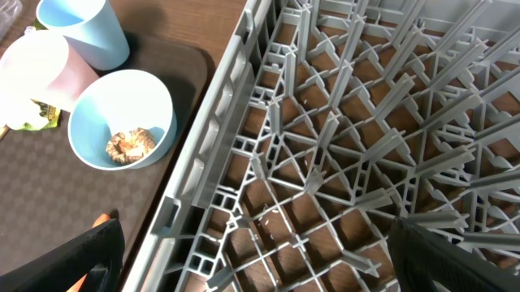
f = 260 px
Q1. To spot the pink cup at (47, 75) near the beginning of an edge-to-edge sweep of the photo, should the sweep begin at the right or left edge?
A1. left

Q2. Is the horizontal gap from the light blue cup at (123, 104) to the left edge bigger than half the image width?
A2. no

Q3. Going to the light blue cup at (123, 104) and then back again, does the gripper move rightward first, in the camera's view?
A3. no

